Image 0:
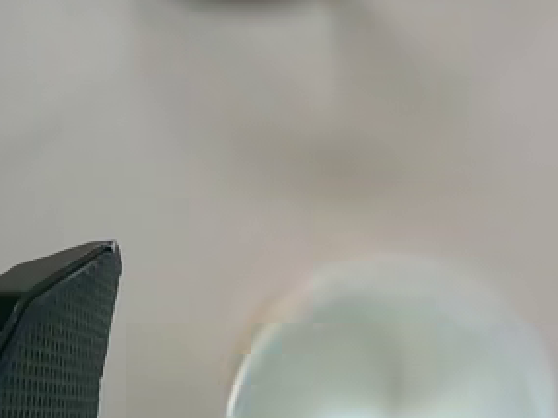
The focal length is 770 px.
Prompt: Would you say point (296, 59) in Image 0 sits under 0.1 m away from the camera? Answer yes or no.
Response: No

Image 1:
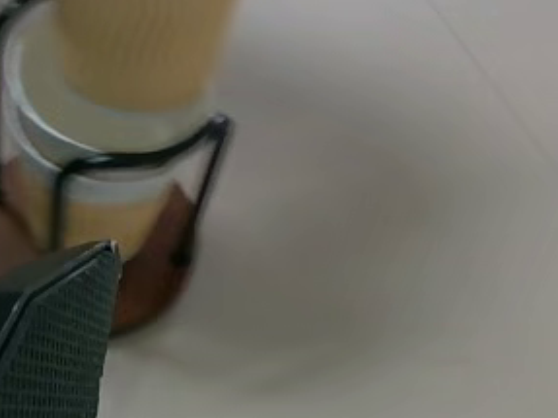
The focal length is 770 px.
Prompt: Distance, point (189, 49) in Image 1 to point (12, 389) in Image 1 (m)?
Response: 0.187 m

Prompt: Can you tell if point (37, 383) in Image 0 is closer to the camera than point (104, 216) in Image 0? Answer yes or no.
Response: Yes

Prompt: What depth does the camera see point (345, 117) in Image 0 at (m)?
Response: 0.248 m

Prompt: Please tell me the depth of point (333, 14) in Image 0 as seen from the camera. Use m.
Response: 0.249 m

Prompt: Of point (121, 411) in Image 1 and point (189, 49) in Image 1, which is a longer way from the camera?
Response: Point (121, 411) in Image 1

